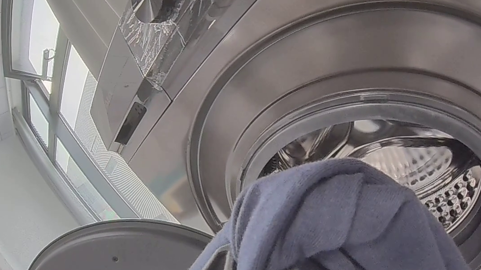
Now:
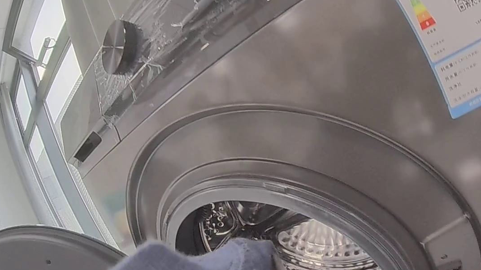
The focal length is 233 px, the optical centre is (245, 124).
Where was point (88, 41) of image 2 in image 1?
[89, 39]
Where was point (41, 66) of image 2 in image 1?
[47, 80]
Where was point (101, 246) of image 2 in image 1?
[169, 227]
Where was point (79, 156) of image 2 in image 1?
[121, 139]
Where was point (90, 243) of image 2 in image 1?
[157, 227]
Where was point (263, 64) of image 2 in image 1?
out of view
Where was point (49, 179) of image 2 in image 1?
[83, 186]
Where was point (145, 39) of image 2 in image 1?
out of view
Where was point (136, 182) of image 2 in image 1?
[197, 143]
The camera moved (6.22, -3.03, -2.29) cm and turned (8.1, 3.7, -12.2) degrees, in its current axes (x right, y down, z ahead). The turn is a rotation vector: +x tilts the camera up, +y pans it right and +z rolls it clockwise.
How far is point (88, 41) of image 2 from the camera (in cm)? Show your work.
Match in image 1: (89, 39)
Lens distortion: too large to triangulate
Depth ≈ 106.6 cm
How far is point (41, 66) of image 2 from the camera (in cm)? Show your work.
Match in image 1: (47, 80)
Lens distortion: too large to triangulate
Depth ≈ 196.2 cm
